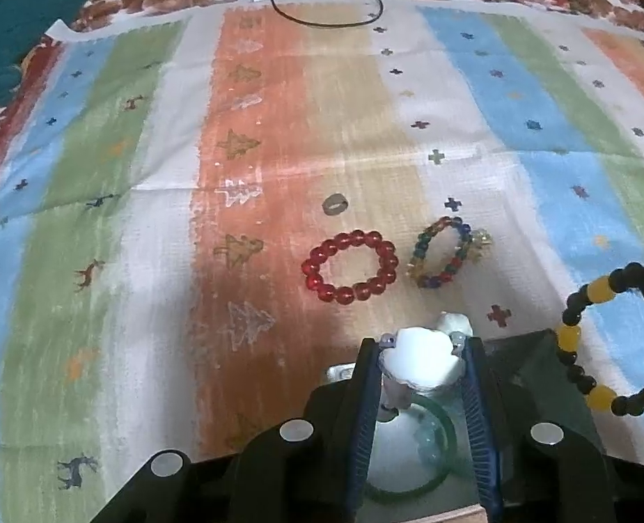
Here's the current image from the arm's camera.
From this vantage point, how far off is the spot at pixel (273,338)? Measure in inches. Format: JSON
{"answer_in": 11.5}
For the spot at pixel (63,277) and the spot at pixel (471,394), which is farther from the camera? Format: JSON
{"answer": "spot at pixel (63,277)"}
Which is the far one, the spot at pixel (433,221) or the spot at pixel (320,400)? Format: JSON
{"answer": "spot at pixel (433,221)"}
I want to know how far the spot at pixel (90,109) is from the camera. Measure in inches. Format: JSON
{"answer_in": 18.1}
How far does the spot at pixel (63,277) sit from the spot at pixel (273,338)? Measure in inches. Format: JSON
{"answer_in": 7.9}
